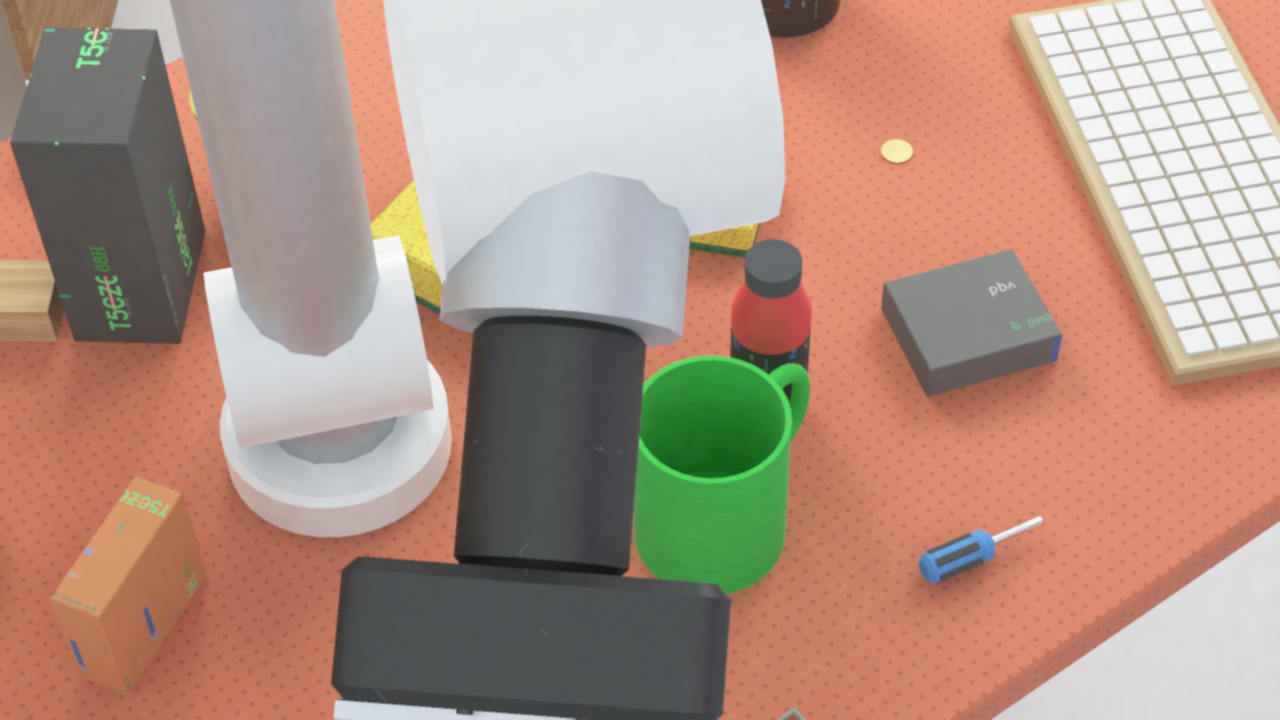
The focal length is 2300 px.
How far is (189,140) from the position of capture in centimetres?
142.9

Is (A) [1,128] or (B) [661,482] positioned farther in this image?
(A) [1,128]

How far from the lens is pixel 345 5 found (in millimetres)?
1504

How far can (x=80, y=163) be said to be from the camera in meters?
1.21

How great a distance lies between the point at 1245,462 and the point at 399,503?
0.46 meters

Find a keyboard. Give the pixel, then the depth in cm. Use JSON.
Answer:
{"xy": [1171, 170], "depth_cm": 137.6}

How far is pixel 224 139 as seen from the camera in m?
1.05

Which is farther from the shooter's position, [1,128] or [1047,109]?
[1,128]

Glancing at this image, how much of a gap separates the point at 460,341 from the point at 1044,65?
41.3 cm

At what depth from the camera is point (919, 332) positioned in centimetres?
129.0

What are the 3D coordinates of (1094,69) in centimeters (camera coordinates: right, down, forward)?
(28.3, -18.1, 143.1)

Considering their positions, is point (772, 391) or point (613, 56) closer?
point (613, 56)

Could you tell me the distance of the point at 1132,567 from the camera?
3.997 ft

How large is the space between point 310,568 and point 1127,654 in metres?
1.14

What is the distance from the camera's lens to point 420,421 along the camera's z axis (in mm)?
1243

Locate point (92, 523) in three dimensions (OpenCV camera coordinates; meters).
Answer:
(-0.297, 0.089, 1.247)

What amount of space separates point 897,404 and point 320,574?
0.33m

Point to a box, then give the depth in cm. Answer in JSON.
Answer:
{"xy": [129, 585], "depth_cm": 114.2}

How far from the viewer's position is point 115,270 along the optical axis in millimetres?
1276
